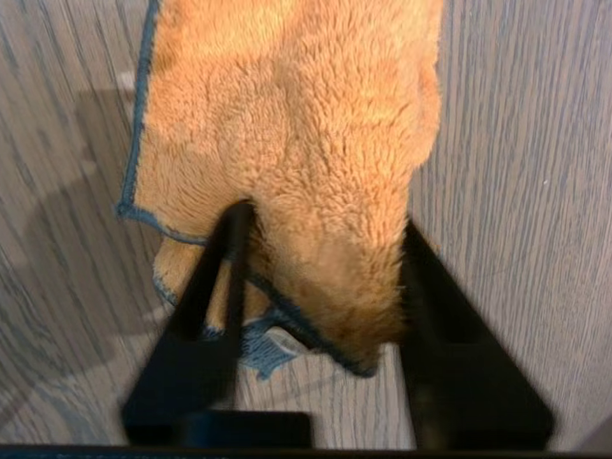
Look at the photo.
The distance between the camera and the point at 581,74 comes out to 202 millimetres.
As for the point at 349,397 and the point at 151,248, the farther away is the point at 349,397.
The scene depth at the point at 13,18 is 120 millimetres.
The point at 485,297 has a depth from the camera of 248 millimetres.
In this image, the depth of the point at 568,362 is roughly 308 millimetres.
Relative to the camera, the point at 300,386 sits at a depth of 228 millimetres.
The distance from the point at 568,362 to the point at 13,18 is 375 millimetres.
